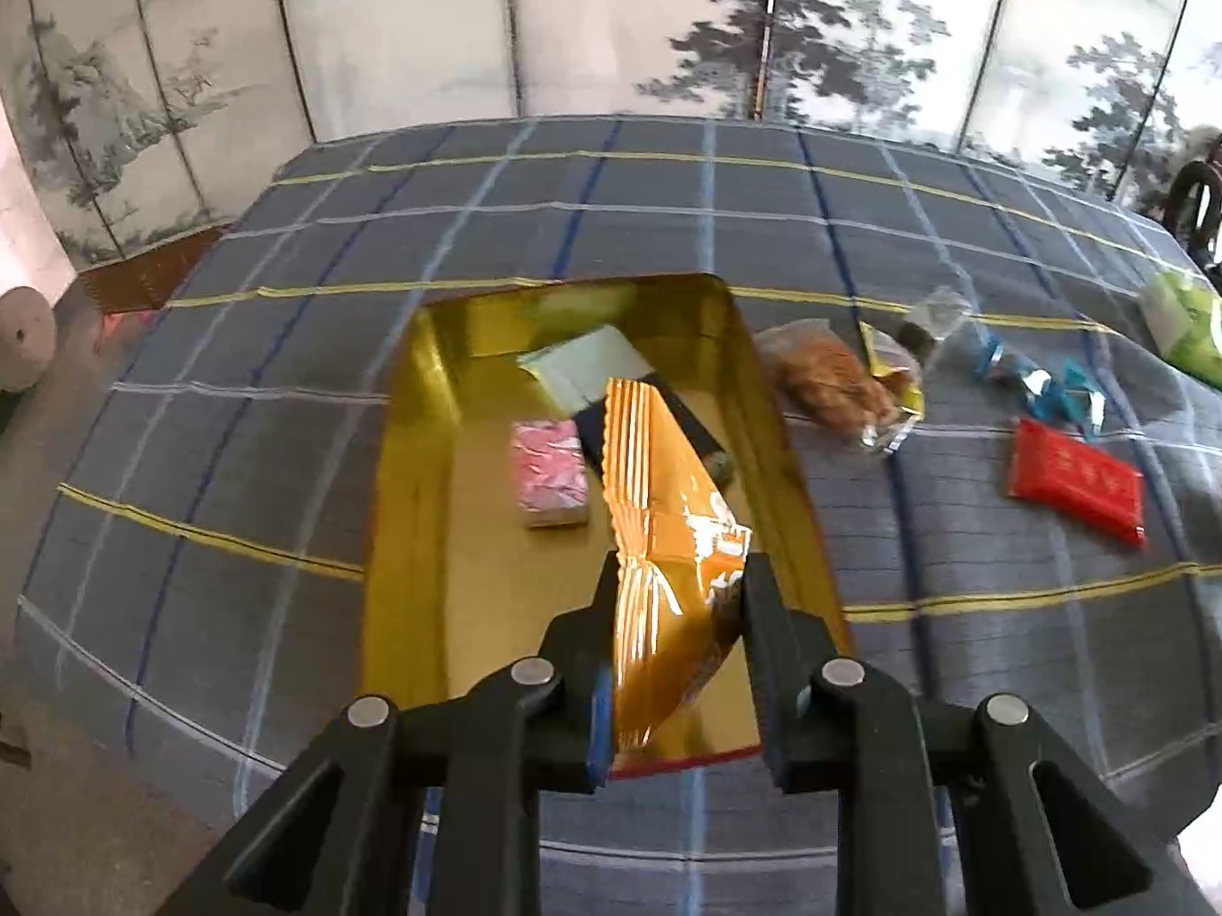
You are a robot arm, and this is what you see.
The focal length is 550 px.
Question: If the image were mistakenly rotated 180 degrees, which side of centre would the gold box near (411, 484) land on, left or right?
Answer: right

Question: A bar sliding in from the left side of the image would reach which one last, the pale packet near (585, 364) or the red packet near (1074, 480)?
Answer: the red packet

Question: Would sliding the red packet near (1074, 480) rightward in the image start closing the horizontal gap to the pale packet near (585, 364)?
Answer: no

